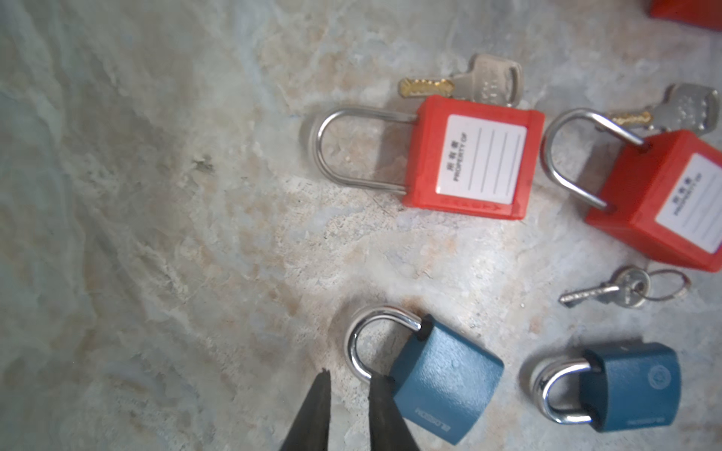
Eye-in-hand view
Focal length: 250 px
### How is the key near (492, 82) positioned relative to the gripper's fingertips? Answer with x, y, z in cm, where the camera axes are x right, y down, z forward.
(6.4, -11.5, 1.6)

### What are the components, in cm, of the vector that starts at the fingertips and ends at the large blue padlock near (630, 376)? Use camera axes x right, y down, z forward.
(13.1, 0.8, 2.2)

